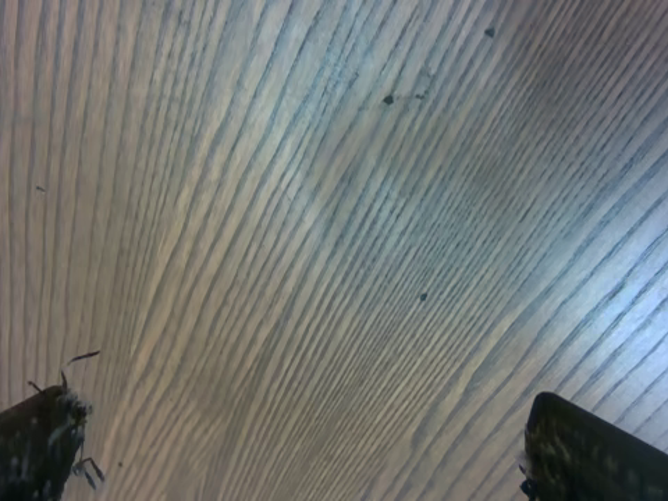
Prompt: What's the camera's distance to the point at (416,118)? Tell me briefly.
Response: Depth: 183 mm.

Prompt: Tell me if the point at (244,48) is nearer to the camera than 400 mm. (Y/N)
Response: Y

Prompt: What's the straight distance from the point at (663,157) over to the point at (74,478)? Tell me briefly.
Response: That's roughly 418 mm.

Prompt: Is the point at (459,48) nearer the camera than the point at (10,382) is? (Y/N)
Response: Y

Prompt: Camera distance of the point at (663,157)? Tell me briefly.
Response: About 170 mm.

